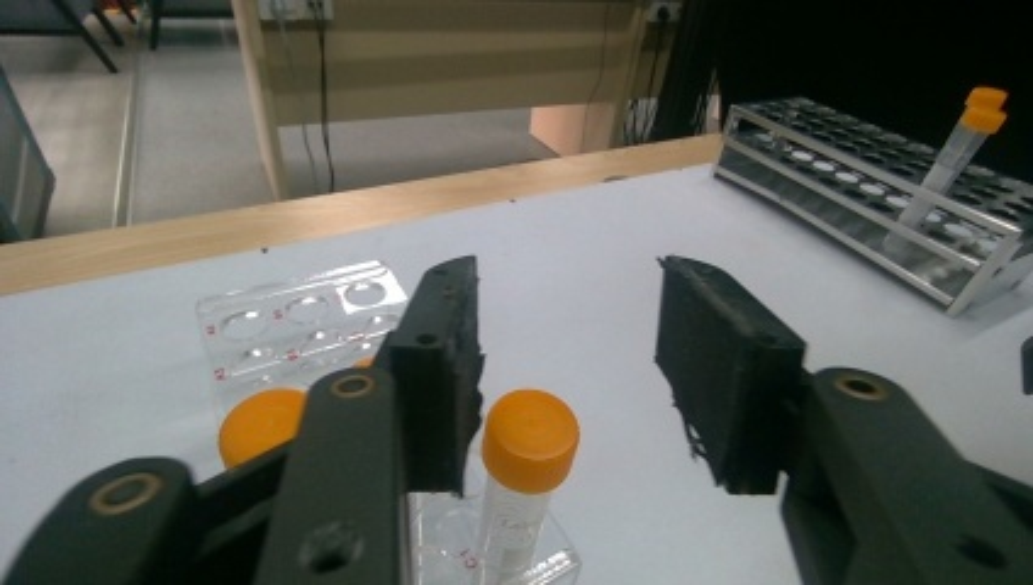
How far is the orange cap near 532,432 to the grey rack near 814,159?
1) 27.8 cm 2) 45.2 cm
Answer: 2)
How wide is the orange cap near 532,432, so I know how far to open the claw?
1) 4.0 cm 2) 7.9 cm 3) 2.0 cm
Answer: 3)
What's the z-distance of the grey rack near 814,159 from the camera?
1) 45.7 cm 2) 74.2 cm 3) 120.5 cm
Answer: 1)
